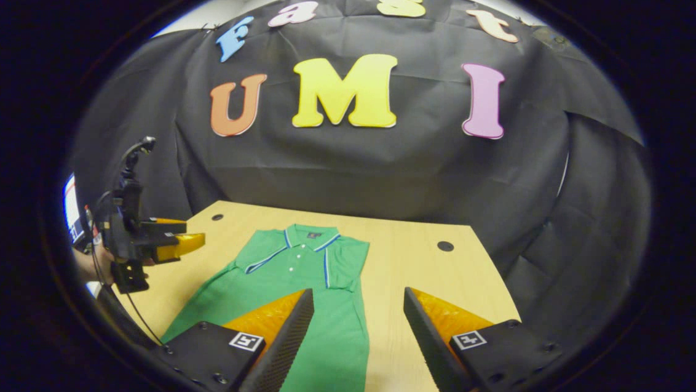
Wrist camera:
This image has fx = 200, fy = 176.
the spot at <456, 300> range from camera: 33.2 centimetres.
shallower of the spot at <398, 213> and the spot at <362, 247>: The spot at <362, 247>.
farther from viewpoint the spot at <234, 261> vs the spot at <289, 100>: The spot at <289, 100>.
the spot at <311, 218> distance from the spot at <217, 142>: 58.0 centimetres.
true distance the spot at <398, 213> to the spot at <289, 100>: 61.0 centimetres.
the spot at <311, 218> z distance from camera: 70.4 centimetres.
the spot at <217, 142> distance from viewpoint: 69.9 centimetres.
